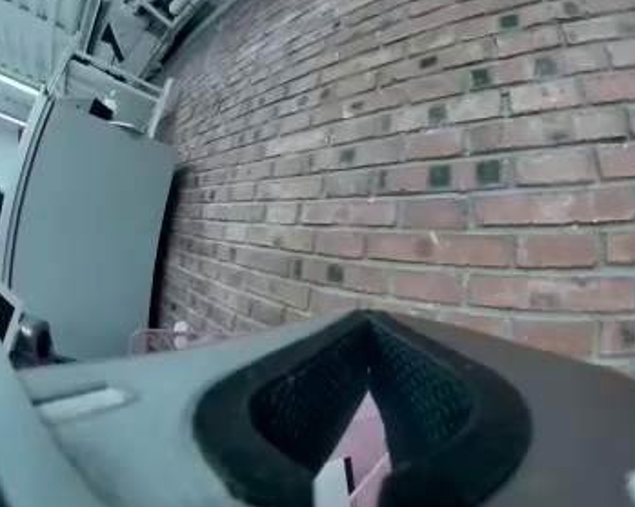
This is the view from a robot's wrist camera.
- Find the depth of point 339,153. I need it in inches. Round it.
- 22 in
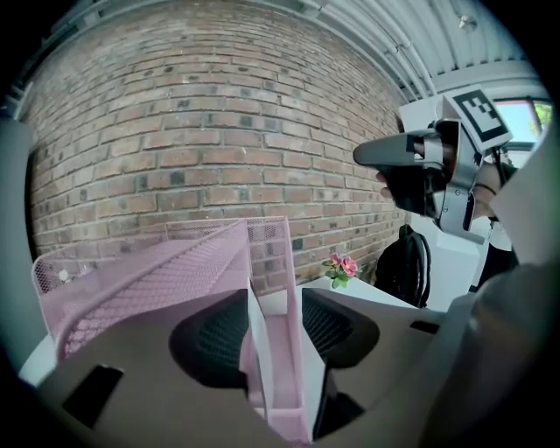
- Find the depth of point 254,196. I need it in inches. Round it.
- 15 in
